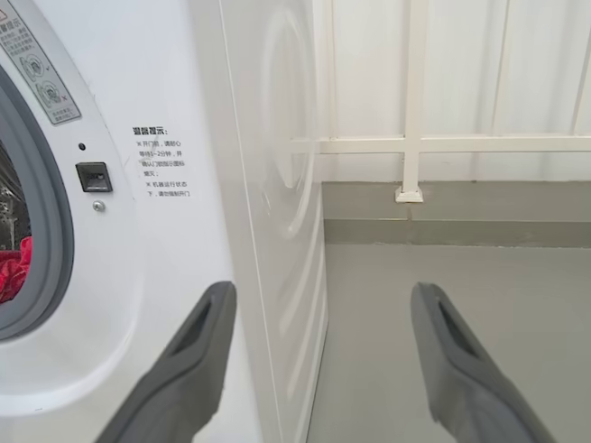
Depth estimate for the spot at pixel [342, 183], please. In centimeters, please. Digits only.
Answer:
144.3
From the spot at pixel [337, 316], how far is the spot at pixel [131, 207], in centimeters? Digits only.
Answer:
66.7
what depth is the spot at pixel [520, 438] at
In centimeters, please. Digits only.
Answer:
6.6
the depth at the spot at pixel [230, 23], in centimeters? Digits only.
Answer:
31.3
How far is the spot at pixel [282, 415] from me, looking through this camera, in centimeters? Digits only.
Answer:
47.8
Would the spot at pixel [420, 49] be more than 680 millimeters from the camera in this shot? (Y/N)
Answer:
Y
